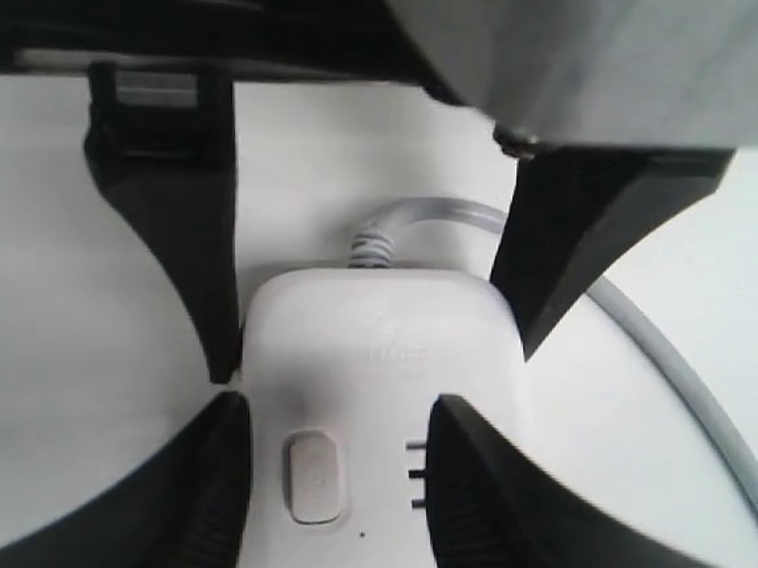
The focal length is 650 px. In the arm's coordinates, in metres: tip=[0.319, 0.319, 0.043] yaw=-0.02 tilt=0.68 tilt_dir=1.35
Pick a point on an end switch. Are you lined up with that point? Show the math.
End switch: pixel (313, 478)
Spot straight below the gripper: (318, 478)
Error right in the image ≈ -0.001 m
Error up in the image ≈ 0.000 m
Image right, in the arm's axes = (cos(yaw), sin(yaw)) = (cos(-0.02), sin(-0.02)) = (1.000, -0.020)
Image up, in the arm's axes = (-sin(yaw), cos(yaw)) = (0.020, 1.000)
Move = error right × image right + error up × image up = -0.001 × (1.000, -0.020) + 0.000 × (0.020, 1.000) = (-0.001, 0.000) m
New position = tip + move = (0.319, 0.319) + (-0.001, 0.000) = (0.318, 0.319) m
Distance to move = √((-0.001)² + 0.000²) = 0.001 m
Lined up (within 0.02 m)? 0.001 < 0.02, so yes
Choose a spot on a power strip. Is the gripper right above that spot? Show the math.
Power strip: pixel (375, 332)
Spot straight below the gripper: (318, 478)
Error right in the image ≈ 0.013 m
Error up in the image ≈ 0.033 m
Image right, in the arm's axes = (cos(yaw), sin(yaw)) = (cos(-0.02), sin(-0.02)) = (1.000, -0.020)
Image up, in the arm's axes = (-sin(yaw), cos(yaw)) = (0.020, 1.000)
Move = error right × image right + error up × image up = 0.013 × (1.000, -0.020) + 0.033 × (0.020, 1.000) = (0.014, 0.033) m
New position = tip + move = (0.319, 0.319) + (0.014, 0.033) = (0.333, 0.352) m
Distance to move = √(0.014² + 0.033²) = 0.036 m
Lined up (within 0.02 m)? 0.036 ≥ 0.02, so no
